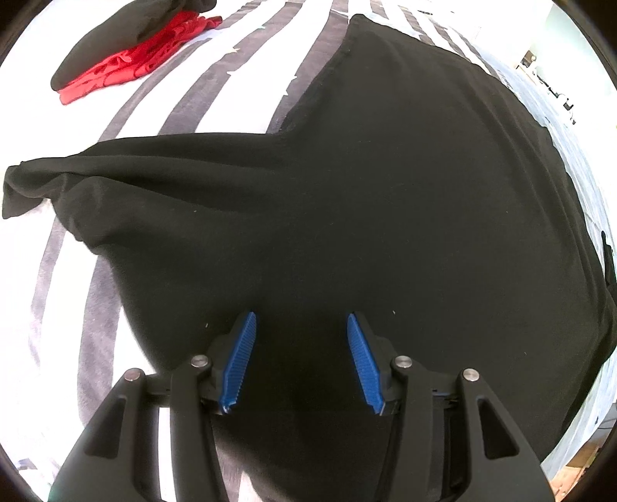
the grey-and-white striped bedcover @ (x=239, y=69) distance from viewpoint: 191 mm.
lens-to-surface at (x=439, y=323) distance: 129 mm.
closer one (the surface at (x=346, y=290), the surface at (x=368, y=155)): The surface at (x=346, y=290).
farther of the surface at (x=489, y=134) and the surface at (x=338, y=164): The surface at (x=489, y=134).
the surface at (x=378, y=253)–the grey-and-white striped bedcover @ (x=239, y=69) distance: 233 mm.
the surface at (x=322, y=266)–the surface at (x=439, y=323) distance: 85 mm.
